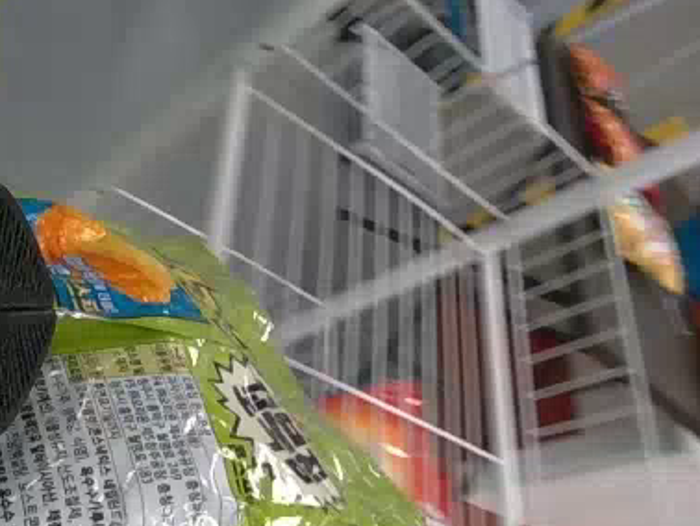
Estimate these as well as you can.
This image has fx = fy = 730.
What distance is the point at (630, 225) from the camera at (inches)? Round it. 53 inches
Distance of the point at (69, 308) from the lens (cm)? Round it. 18 centimeters
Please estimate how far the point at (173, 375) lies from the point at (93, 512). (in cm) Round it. 5 centimeters
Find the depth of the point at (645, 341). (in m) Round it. 1.31 meters
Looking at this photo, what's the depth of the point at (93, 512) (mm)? 163 millimeters
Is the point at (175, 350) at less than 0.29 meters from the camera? yes
